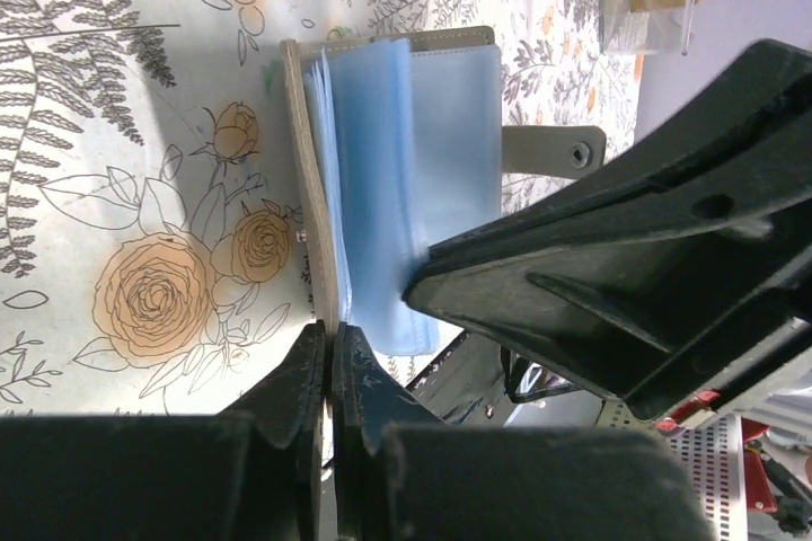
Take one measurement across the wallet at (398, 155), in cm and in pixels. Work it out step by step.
Physical size ≈ 9.3 cm
Opposite edges: (390, 37), (412, 354)
Size in pixels = √((412 - 390)² + (354 - 37)²) = 318 px
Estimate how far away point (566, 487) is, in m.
0.030
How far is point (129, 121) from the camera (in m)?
0.128
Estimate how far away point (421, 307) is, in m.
0.142
